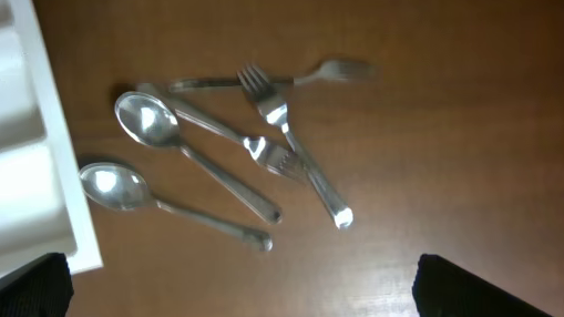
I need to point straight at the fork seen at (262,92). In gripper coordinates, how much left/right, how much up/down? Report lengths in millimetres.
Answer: 22 millimetres right, then 35 millimetres down
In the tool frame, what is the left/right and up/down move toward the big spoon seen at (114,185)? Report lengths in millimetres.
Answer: 121 millimetres left, then 114 millimetres down
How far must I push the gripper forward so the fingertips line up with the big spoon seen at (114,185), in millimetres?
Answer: roughly 225 millimetres
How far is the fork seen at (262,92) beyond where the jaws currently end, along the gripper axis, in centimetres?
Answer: roughly 27.4 centimetres
